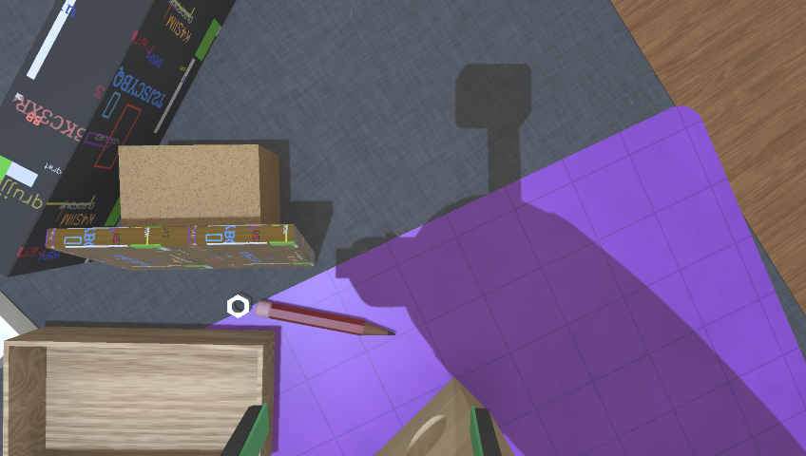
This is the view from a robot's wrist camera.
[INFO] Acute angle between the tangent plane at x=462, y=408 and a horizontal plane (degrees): 90°
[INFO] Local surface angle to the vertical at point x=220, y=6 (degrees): 0°
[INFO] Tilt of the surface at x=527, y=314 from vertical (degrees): 90°
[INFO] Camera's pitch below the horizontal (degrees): 86°
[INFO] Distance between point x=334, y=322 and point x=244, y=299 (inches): 2.3 in
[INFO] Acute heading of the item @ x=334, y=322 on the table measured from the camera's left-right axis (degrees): 12°
